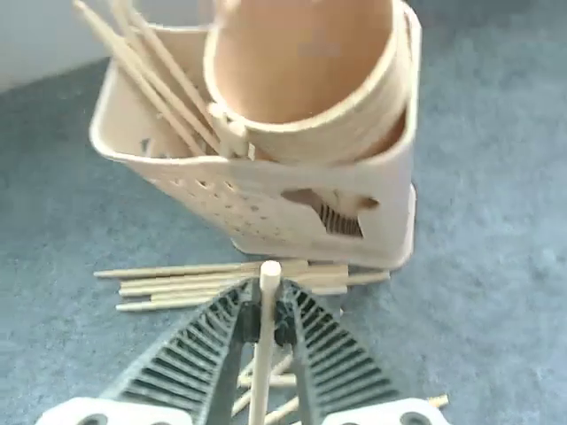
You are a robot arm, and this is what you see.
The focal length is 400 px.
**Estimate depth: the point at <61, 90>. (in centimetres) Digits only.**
45.8

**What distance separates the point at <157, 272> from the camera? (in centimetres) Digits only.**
33.6

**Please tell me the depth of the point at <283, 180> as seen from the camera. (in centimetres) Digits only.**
17.6

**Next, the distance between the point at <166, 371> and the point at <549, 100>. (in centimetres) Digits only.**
33.5

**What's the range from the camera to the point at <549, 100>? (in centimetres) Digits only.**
30.6

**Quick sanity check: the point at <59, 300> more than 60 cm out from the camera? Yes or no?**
no

